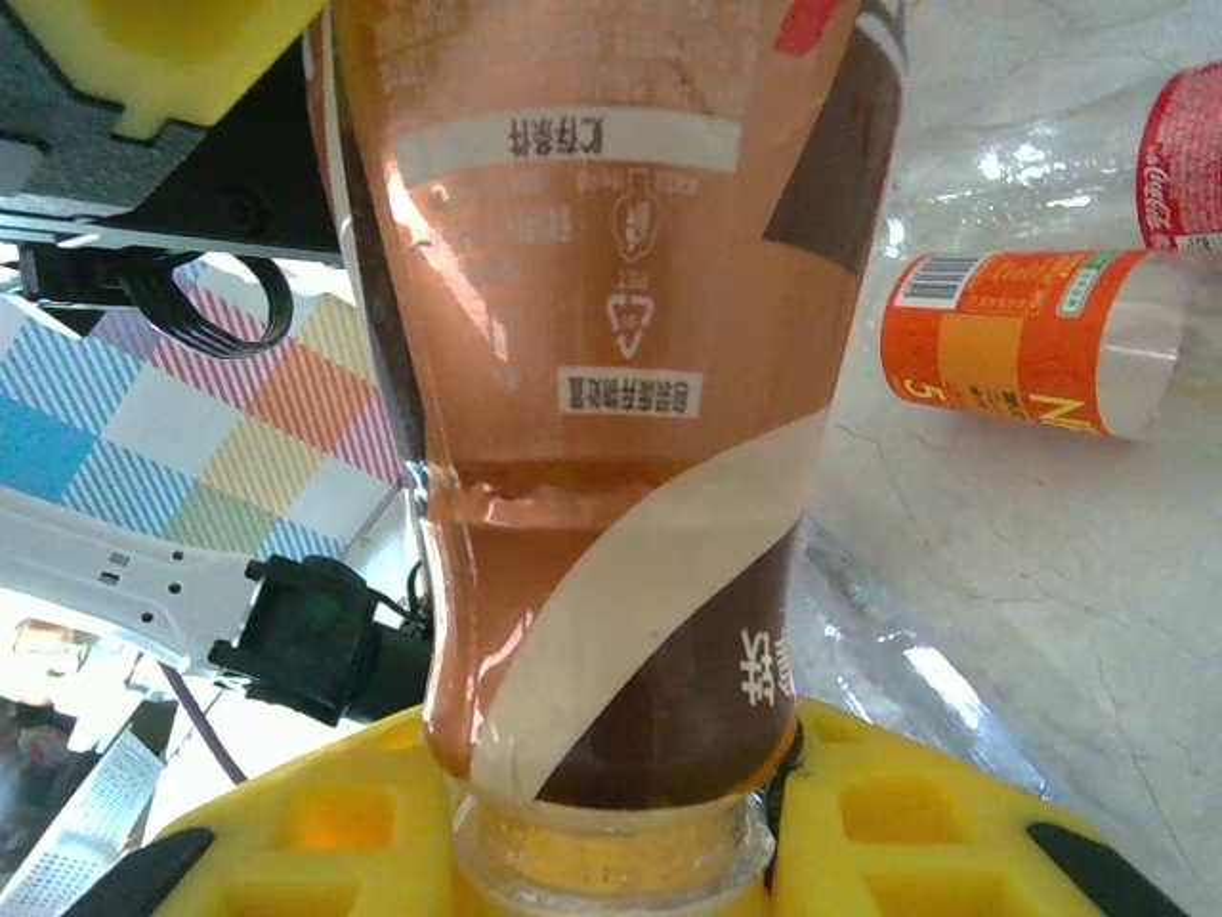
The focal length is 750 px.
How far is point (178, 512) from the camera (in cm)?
71.5
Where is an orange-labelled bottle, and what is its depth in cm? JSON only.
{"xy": [1012, 346], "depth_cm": 23.7}
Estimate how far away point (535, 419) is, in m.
0.06
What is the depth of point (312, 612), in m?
0.43
